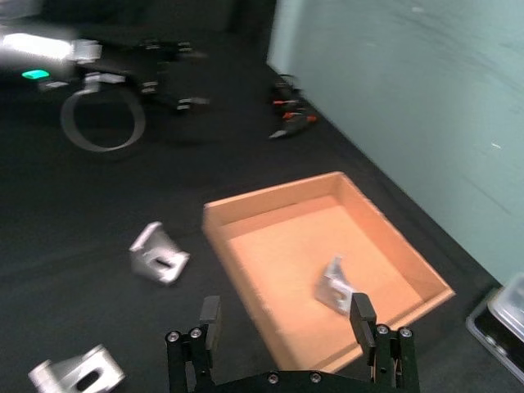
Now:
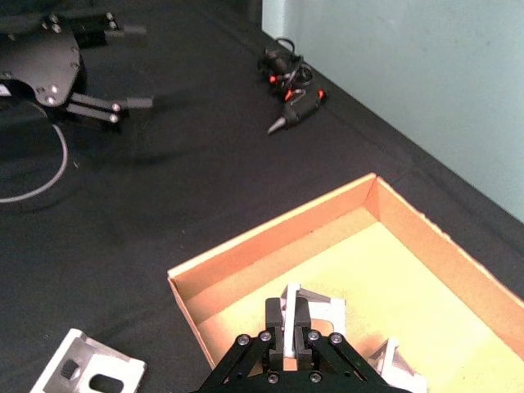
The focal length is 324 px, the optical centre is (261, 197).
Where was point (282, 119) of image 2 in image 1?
[282, 131]
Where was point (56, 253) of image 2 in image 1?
[127, 189]
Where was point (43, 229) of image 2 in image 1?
[118, 174]
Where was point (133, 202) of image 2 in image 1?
[177, 167]
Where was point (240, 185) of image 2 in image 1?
[249, 169]
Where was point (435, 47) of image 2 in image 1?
[399, 100]
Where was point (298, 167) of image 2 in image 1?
[289, 164]
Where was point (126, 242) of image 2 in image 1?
[173, 190]
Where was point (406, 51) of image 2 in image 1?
[378, 99]
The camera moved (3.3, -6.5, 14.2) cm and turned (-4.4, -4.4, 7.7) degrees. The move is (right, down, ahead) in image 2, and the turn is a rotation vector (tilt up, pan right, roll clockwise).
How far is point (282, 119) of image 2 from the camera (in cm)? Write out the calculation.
Same point in image 1: (282, 131)
Lens distortion: small
With the camera's turn undone = (282, 131) rotated by (4.4, 4.4, -7.7) degrees = (297, 100)
Disparity in y = 100 − 119 = -19 px
Pixels from centre = 100 − 197 = -97 px
Depth = (focal length × move down − pixels from centre × move ahead) ÷ disparity = (324 × (-6.5) − (-97) × 14.2) ÷ (-19) = (-2106 − (-1377.4)) ÷ (-19) = -728.6 ÷ (-19) = 38.3 cm
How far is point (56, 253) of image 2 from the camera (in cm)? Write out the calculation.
Same point in image 1: (127, 189)
Lens distortion: small
With the camera's turn undone = (127, 189) rotated by (4.4, 4.4, -7.7) degrees = (153, 181)
Disparity in x = 153 − 56 = 97 px
Pixels from centre = 153 − 261 = -108 px
Depth = (focal length × move right − pixels from centre × move ahead) ÷ disparity = (324 × 3.3 − (-108) × 14.2) ÷ 97 = (1069.2 − (-1533.6)) ÷ 97 = 2602.8 ÷ 97 = 26.8 cm
